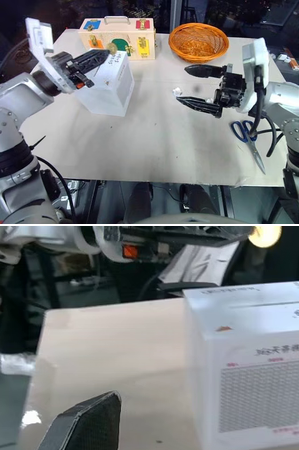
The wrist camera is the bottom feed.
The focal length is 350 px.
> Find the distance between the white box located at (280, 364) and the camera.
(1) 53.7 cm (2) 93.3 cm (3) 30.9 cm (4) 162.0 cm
3
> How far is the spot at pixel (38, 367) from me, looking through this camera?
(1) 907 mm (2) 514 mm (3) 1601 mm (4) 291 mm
2
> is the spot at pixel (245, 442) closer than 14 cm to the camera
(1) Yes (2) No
2
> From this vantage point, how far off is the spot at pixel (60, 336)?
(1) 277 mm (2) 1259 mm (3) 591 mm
3
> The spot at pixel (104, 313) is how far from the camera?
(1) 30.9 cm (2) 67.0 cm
2
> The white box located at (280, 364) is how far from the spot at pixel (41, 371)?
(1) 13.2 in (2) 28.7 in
1
